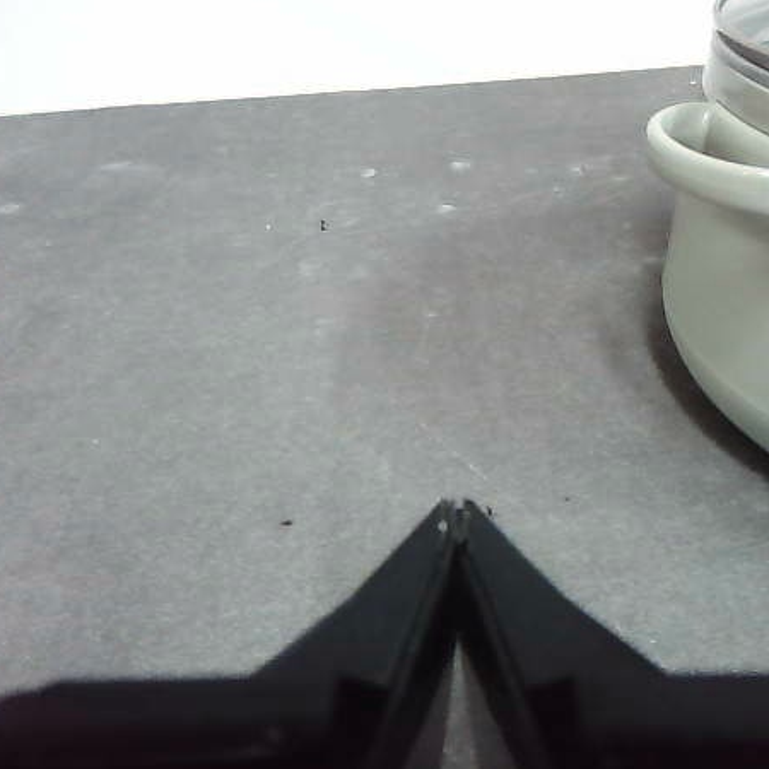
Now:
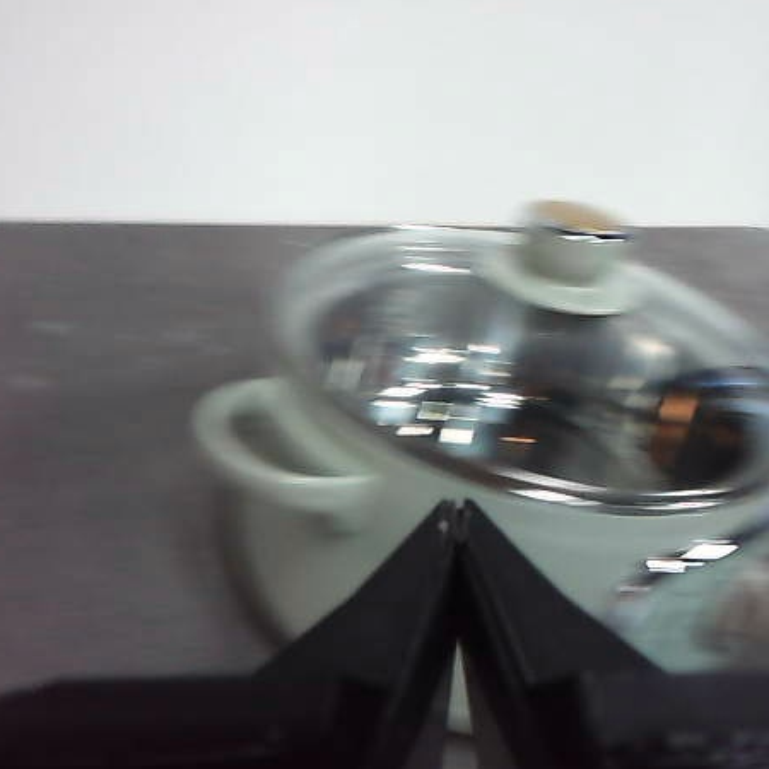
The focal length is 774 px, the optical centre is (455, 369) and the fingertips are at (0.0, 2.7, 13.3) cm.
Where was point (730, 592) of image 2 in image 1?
out of view
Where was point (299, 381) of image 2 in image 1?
[751, 80]
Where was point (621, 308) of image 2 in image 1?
out of view
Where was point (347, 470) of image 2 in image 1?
out of view
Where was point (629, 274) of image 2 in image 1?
out of view
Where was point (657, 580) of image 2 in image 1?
out of view
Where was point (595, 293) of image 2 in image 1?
out of view
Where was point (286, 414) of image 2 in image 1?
[730, 131]
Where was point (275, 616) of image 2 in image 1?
[723, 396]
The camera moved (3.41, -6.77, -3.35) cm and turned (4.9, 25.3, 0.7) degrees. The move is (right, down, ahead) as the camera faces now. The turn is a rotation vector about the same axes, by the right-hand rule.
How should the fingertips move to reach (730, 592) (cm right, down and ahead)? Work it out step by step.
Match in image 1: out of view, so can't triangulate
Estimated depth: about 27.7 cm
Right of the camera = (x - centre x) * depth / focal length = (730 - 455) * 27.7 / 774 = 9.8 cm
Down from the camera = (y - centre y) * depth / focal length = (592 - 369) * 27.7 / 774 = 8.0 cm
From the fingertips = (right, down, depth) - fingertips = (9.8, 8.0, 27.7) - (0.0, 2.7, 13.3) = (9.8, 5.3, 14.4) cm
Between the fingers? no
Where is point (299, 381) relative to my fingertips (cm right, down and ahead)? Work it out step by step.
Match in image 1: (751, 80)
Lens distortion: small
Corrected for the turn = (751, 80) rotated by (-4.9, -25.3, -0.7) degrees = (390, 168)
Disparity in y = 168 - 381 = -213 px
Pixels from centre = 168 - 369 = -201 px
Depth = (focal length * move down - pixels from centre * move ahead) / disparity = (774 * (-6.77) - (-201) * (-3.35)) / (-213) = (-5239.98 - 673.35) / (-213) = -5913.33 / (-213) = 27.8 cm
Right of the camera = (x - centre x) * depth / focal length = (299 - 455) * 27.8 / 774 = -5.6 cm
Down from the camera = (y - centre y) * depth / focal length = (381 - 369) * 27.8 / 774 = 0.4 cm
From the fingertips = (right, down, depth) - fingertips = (-5.6, 0.4, 27.8) - (0.0, 2.7, 13.3) = (-5.6, -2.3, 14.5) cm
Between the fingers? no
